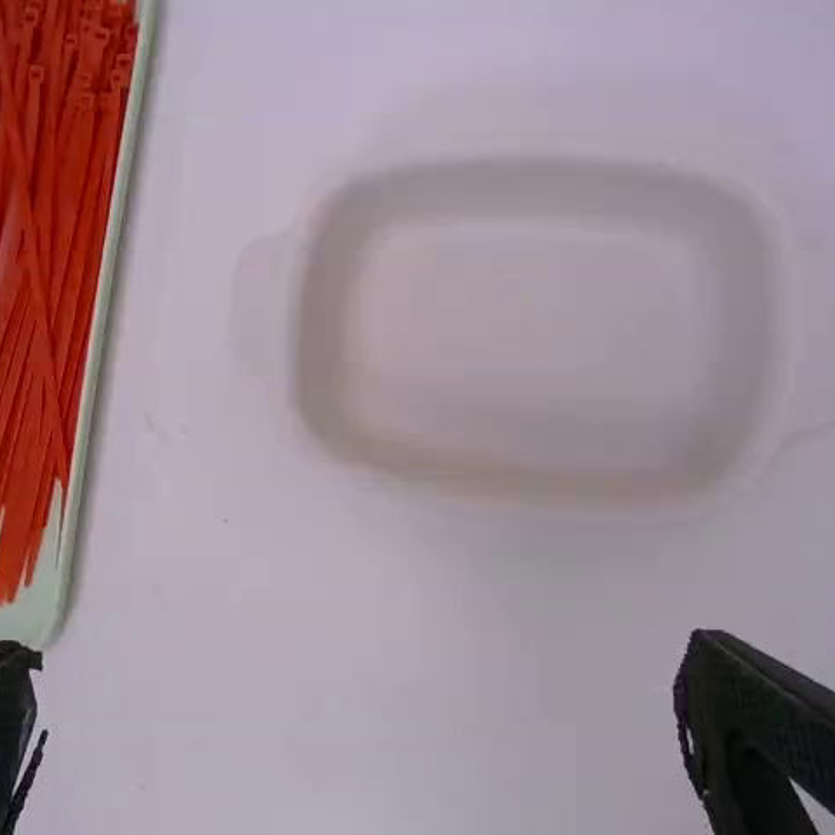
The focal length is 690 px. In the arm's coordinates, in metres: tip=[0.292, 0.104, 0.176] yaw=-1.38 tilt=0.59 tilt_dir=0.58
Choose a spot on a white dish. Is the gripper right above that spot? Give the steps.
White dish: at (536, 320)
Where the gripper would land: (481, 546)
Offset right in the image ≈ 0.026 m
Offset up in the image ≈ 0.098 m
Image right, in the arm's axes = (cos(yaw), sin(yaw)) = (cos(-1.38), sin(-1.38)) = (0.190, -0.982)
Image up, in the arm's axes = (-sin(yaw), cos(yaw)) = (0.982, 0.190)
Move = offset right * image right + offset up * image up = 0.026 * (0.190, -0.982) + 0.098 * (0.982, 0.190) = (0.101, -0.007) m
New position = tip + move = (0.292, 0.104) + (0.101, -0.007) = (0.393, 0.097) m
Length of the move = sqrt(0.101^2 + (-0.007)^2) = 0.101 m
Lined up (within 0.02 m)? 0.101 >= 0.02, so no
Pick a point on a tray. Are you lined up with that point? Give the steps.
Tray: at (37, 592)
Where the gripper would land: (481, 546)
Offset right in the image ≈ -0.227 m
Offset up in the image ≈ -0.026 m
Image right, in the arm's axes = (cos(yaw), sin(yaw)) = (cos(-1.38), sin(-1.38)) = (0.190, -0.982)
Image up, in the arm's axes = (-sin(yaw), cos(yaw)) = (0.982, 0.190)
Move = offset right * image right + offset up * image up = -0.227 * (0.190, -0.982) + (-0.026) * (0.982, 0.190) = (-0.069, 0.218) m
New position = tip + move = (0.292, 0.104) + (-0.069, 0.218) = (0.223, 0.322) m
Length of the move = sqrt((-0.069)^2 + 0.218^2) = 0.229 m
Lined up (within 0.02 m)? 0.229 >= 0.02, so no
